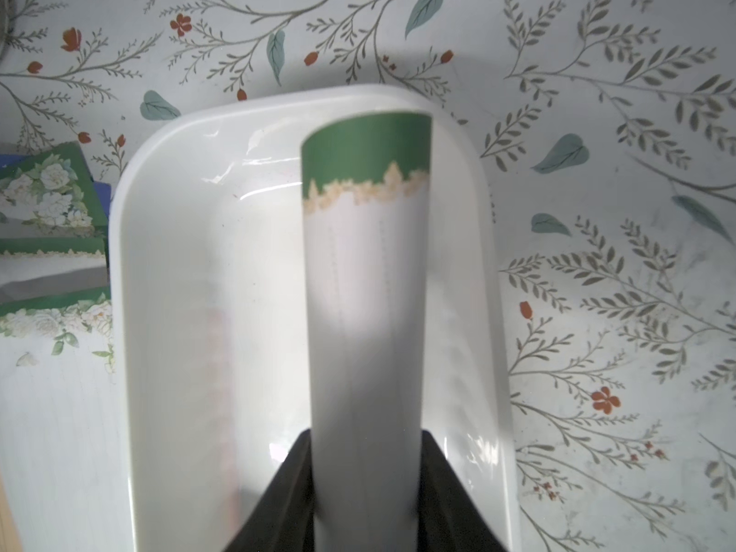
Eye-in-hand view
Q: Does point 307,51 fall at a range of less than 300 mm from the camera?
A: Yes.
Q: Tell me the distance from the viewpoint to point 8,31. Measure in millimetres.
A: 212 mm.
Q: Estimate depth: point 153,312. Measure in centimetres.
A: 15.1 cm.
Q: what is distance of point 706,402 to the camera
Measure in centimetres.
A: 17.4 cm.
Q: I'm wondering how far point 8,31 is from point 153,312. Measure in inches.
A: 9.3 in.
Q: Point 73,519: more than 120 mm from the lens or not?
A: Yes.
